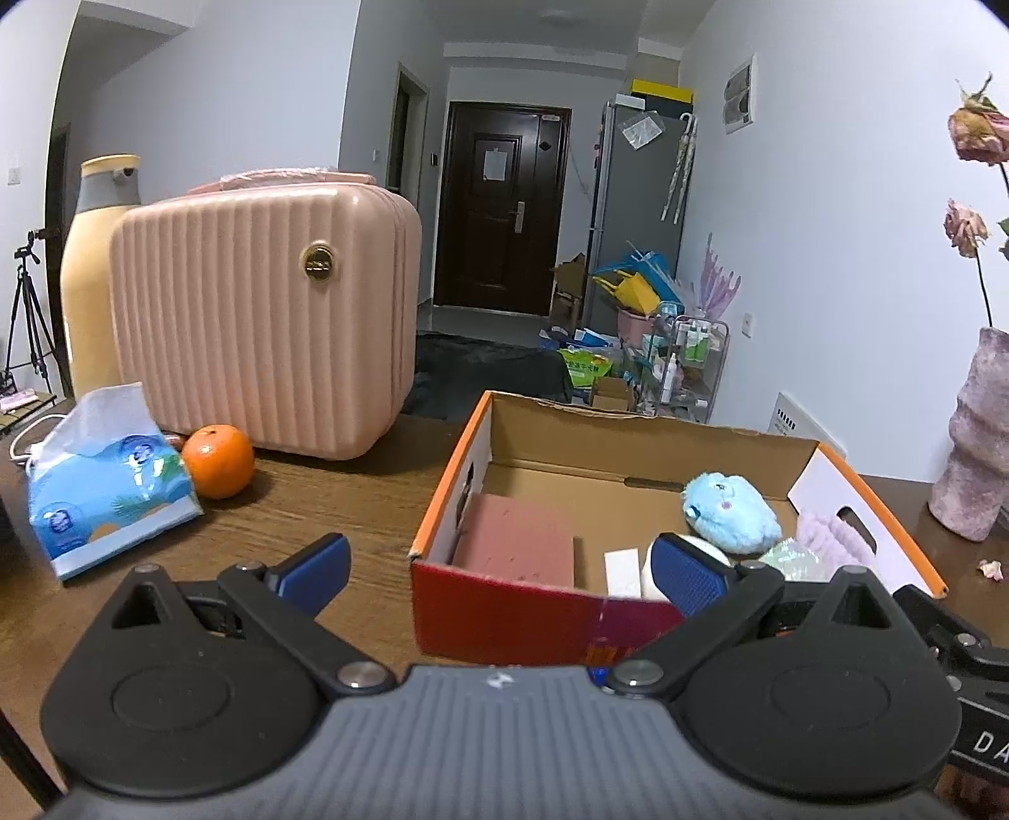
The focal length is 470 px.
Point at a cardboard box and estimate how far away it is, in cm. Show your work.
Location: (611, 394)
Opposite edges: (591, 392), (633, 395)
Span in pixels = sqrt((633 - 591)**2 + (395 - 392)**2) = 42 px
Physical span ~ 19.3 cm
Depth = focal length * physical span / span in pixels = 470 * 19.3 / 42 = 216.0 cm
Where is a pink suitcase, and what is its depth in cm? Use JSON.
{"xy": [264, 294], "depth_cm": 32.7}
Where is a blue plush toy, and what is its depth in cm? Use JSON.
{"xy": [726, 511], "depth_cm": 32.4}
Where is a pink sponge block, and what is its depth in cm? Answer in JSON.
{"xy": [509, 539], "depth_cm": 28.4}
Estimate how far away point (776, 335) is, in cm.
137.0
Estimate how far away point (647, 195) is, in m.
2.522
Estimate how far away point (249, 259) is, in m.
0.315
